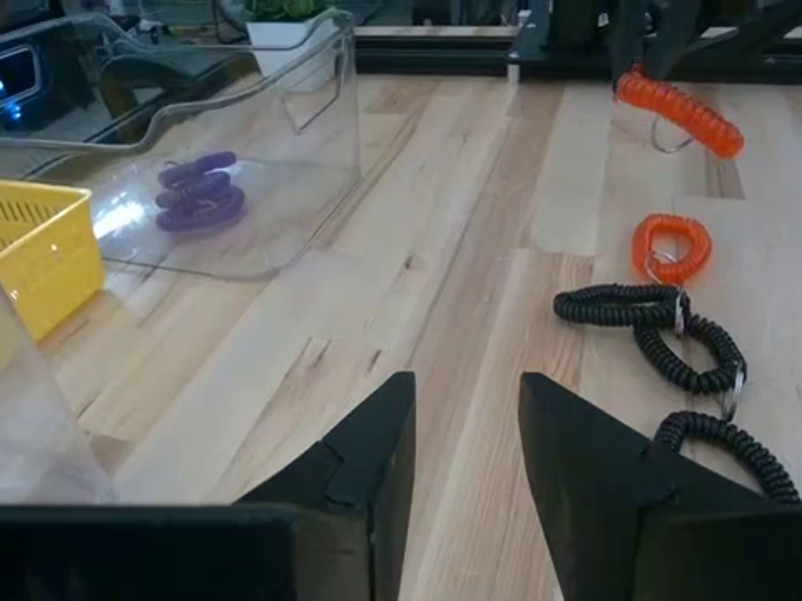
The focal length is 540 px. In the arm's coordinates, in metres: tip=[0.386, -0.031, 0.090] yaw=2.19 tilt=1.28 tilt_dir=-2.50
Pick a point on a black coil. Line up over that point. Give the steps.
Black coil: at (687, 424)
Where the gripper would land: below the picture
Error right in the picture ≈ 0.087 m
Error up in the picture ≈ 0.067 m
Picture right, in the arm's axes = (cos(yaw), sin(yaw)) = (cos(2.19), sin(2.19)) = (-0.580, 0.814)
Picture up, in the arm's axes = (-sin(yaw), cos(yaw)) = (-0.814, -0.580)
Move = error right × picture right + error up × picture up = 0.087 × (-0.580, 0.814) + 0.067 × (-0.814, -0.580) = (-0.105, 0.032) m
Target = tip + move = (0.386, -0.031) + (-0.105, 0.032) = (0.281, 0.001) m
Length of the move = √((-0.105)² + 0.032²) = 0.110 m
Lined up before the move (within 0.02 m)? 0.110 ≥ 0.02, so no
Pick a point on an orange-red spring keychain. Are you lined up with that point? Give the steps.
Orange-red spring keychain: at (669, 272)
Where the gripper would land: below the picture
Error right in the picture ≈ 0.114 m
Error up in the picture ≈ 0.165 m
Picture right, in the arm's axes = (cos(yaw), sin(yaw)) = (cos(2.19), sin(2.19)) = (-0.580, 0.814)
Picture up, in the arm's axes = (-sin(yaw), cos(yaw)) = (-0.814, -0.580)
Move = error right × picture right + error up × picture up = 0.114 × (-0.580, 0.814) + 0.165 × (-0.814, -0.580) = (-0.200, -0.003) m
Target = tip + move = (0.386, -0.031) + (-0.200, -0.003) = (0.186, -0.034) m
Length of the move = √((-0.200)² + (-0.003)²) = 0.200 m
Lined up (within 0.02 m)? 0.200 ≥ 0.02, so no
